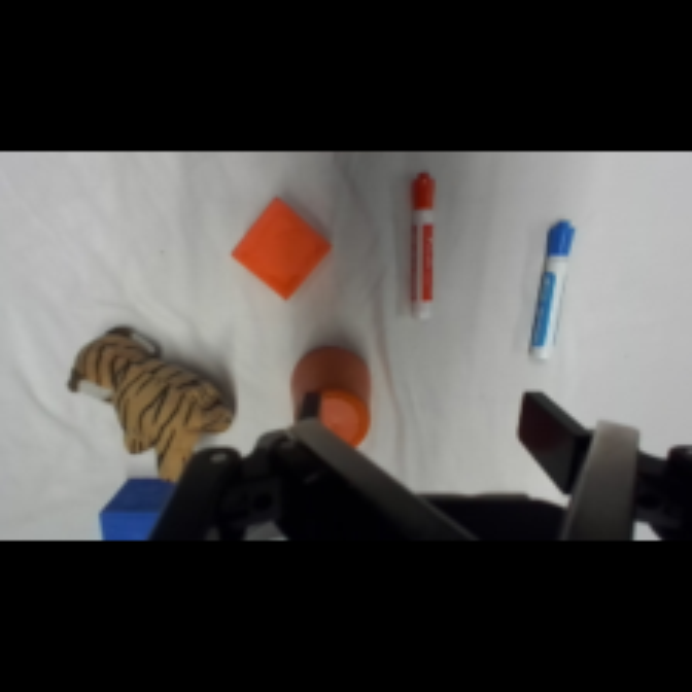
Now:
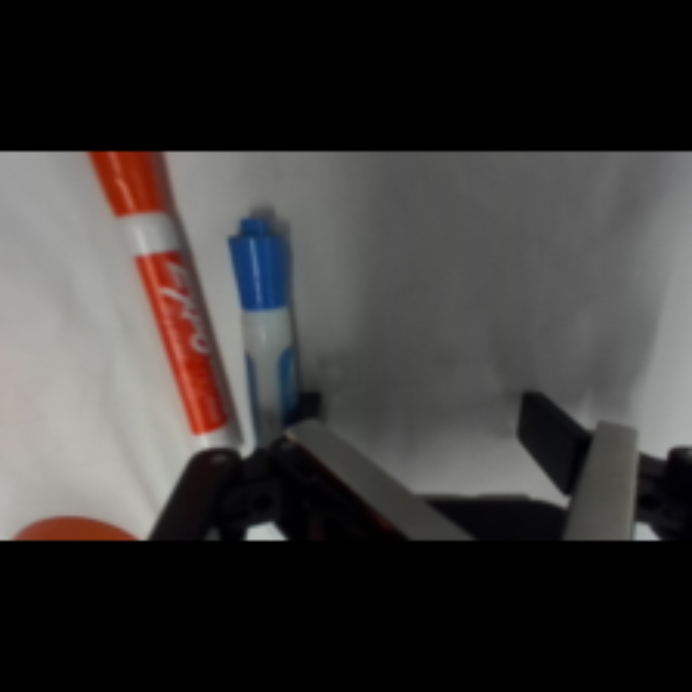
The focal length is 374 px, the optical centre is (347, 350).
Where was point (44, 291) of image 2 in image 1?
[366, 237]
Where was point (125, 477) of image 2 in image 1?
[372, 325]
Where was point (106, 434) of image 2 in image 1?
[370, 303]
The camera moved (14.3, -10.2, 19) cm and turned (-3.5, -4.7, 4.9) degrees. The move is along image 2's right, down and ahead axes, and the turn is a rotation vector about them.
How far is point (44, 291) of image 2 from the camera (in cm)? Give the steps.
Same point in image 1: (366, 237)
Lens distortion: small
Corrected for the turn = (366, 237) rotated by (3.5, 4.7, -4.9) degrees = (387, 208)
Shift in x = 387 - 44 = 343 px
Pixels from centre = 387 - 347 = 40 px
Depth = (focal length * move right - pixels from centre * move ahead) / shift = (374 * 14.3 - 40 * 19) / 343 = (5348.2 - 760) / 343 = 4588.2 / 343 = 13.4 cm
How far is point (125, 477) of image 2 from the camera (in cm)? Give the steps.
Same point in image 1: (372, 325)
Lens distortion: small
Corrected for the turn = (372, 325) rotated by (3.5, 4.7, -4.9) degrees = (400, 298)
Shift in x = 400 - 125 = 275 px
Pixels from centre = 400 - 347 = 53 px
Depth = (focal length * move right - pixels from centre * move ahead) / shift = (374 * 14.3 - 53 * 19) / 275 = (5348.2 - 1007) / 275 = 4341.2 / 275 = 15.8 cm
